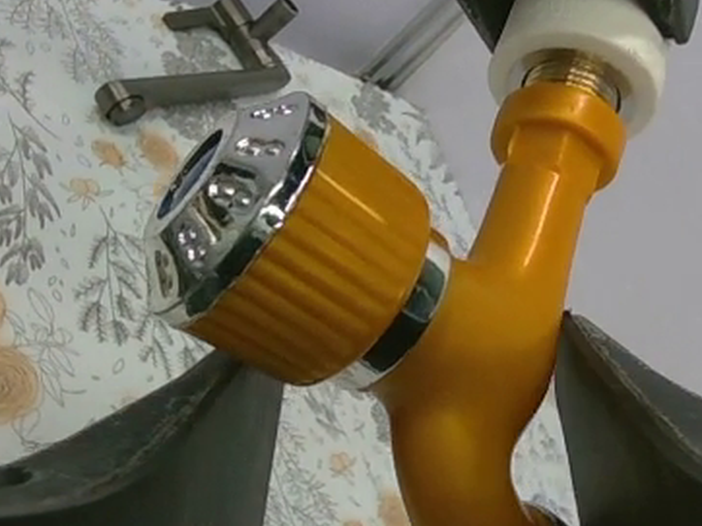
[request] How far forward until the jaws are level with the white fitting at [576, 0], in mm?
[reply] 53 mm or so.
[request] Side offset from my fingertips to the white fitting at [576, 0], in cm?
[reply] My estimate is 3.2 cm to the right.
